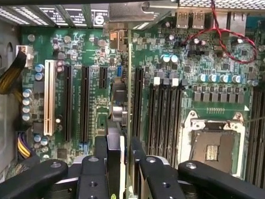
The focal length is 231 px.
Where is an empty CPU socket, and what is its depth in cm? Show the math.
Location: (212, 145)
Endpoints: (182, 135), (243, 150)
Apparent span = sqrt((243 - 182)^2 + (150 - 135)^2) = 63 px
Physical span ≈ 7.8 cm
Distance = focal length * physical span / apparent span = 231 * 7.8 / 63 = 28.6 cm
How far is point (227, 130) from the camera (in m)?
0.273
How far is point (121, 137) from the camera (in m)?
0.142
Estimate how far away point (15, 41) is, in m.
0.264
